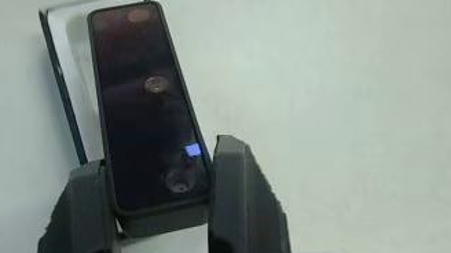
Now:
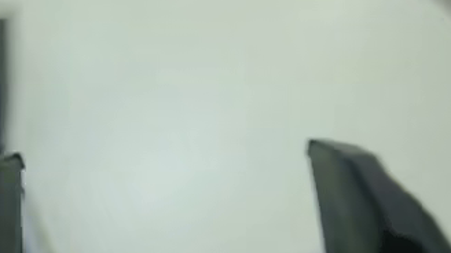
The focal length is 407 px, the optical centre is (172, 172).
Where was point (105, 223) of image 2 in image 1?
[235, 56]
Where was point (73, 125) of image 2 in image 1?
out of view
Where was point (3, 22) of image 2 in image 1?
out of view
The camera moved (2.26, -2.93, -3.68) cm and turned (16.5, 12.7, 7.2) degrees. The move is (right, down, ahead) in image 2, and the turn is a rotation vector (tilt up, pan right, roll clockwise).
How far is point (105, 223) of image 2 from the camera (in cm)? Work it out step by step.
Match in image 1: (235, 56)
Lens distortion: small
Corrected for the turn = (235, 56) rotated by (-16.5, -12.7, -7.2) degrees = (136, 176)
Disparity in y = 176 - 223 = -47 px
Pixels from centre = 176 - 172 = 4 px
Depth = (focal length · move down - pixels from centre · move ahead) / disparity = (407 · (-2.93) - 4 · (-3.68)) / (-47) = (-1192.51 - (-14.72)) / (-47) = -1177.79 / (-47) = 25.1 cm
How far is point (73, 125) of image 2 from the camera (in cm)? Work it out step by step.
Match in image 1: out of view, so can't triangulate
Depth ≈ 28.7 cm
